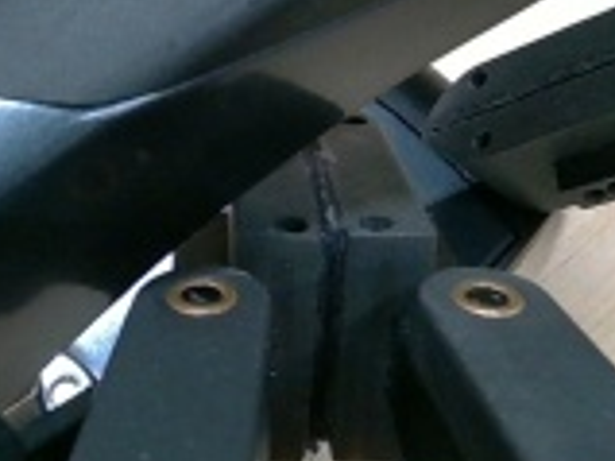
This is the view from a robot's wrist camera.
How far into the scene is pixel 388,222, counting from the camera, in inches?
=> 3.3 in
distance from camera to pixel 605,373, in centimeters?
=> 6.7 cm
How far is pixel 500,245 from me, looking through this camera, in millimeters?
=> 145 mm
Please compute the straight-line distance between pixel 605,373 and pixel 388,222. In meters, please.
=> 0.026 m
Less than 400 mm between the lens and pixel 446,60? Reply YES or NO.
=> YES
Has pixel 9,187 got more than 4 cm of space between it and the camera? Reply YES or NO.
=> YES
